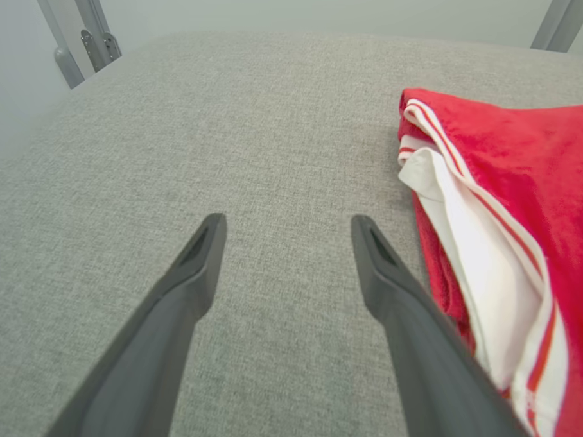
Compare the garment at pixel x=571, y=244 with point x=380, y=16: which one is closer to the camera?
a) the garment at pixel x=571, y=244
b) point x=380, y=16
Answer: a) the garment at pixel x=571, y=244
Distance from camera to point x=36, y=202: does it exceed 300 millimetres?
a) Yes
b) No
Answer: b) No
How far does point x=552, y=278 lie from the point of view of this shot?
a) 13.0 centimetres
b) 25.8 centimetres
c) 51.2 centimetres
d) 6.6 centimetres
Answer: a) 13.0 centimetres
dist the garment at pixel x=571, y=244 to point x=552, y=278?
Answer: 1.8 centimetres
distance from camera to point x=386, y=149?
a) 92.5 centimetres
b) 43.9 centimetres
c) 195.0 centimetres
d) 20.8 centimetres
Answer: d) 20.8 centimetres
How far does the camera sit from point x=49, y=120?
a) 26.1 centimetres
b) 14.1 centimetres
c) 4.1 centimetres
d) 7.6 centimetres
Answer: a) 26.1 centimetres
